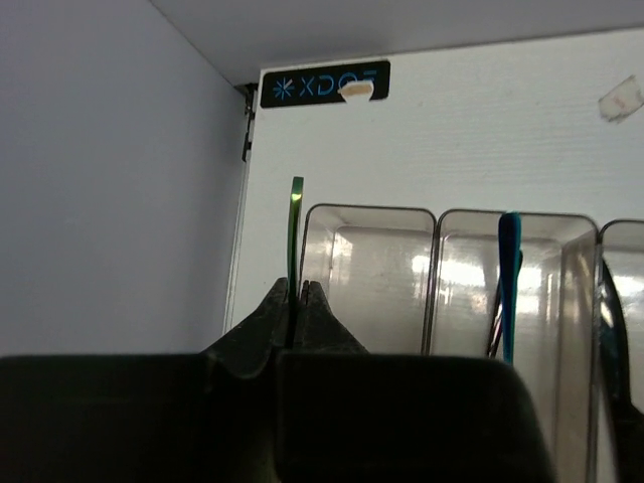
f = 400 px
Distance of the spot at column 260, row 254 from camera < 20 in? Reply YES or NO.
YES
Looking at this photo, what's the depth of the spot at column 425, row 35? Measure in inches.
Roughly 11.4 in from the viewpoint.
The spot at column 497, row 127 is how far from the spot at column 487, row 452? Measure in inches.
roughly 11.5 in
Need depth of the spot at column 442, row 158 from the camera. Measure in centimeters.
About 28.7 cm from the camera.
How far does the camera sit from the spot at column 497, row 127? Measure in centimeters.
About 27.8 cm from the camera.
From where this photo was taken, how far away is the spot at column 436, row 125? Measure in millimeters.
About 293 mm.
